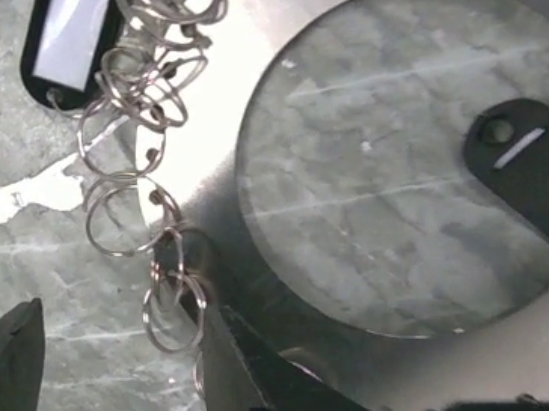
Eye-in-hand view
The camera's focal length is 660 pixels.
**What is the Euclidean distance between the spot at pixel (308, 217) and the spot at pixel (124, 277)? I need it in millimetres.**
55mm

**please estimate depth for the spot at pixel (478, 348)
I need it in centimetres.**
18.3cm

